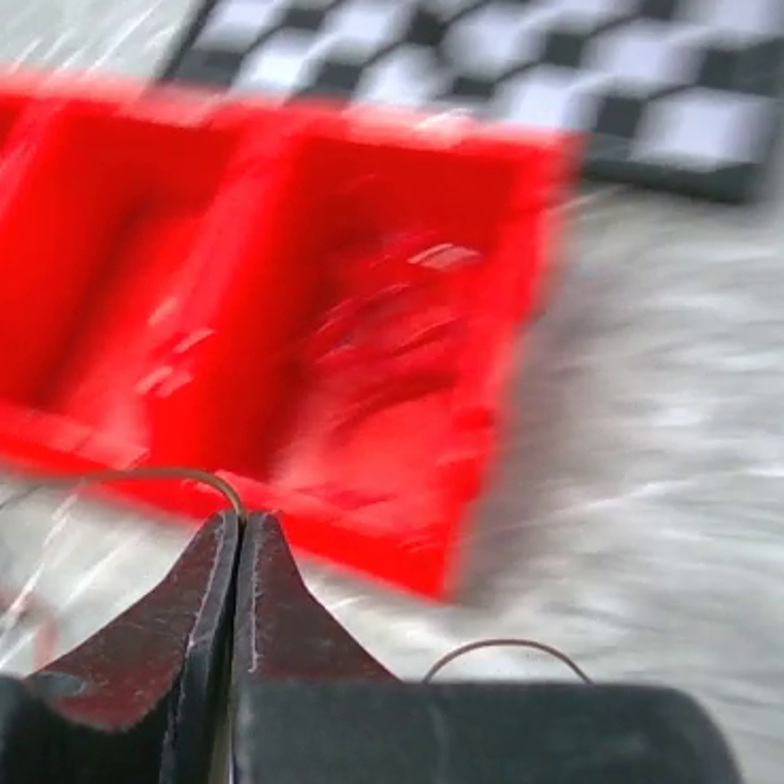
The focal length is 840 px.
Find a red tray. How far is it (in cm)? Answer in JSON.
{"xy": [52, 273], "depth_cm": 41.6}
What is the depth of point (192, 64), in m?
0.470
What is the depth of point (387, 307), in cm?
39.0
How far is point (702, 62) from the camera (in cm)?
38.6
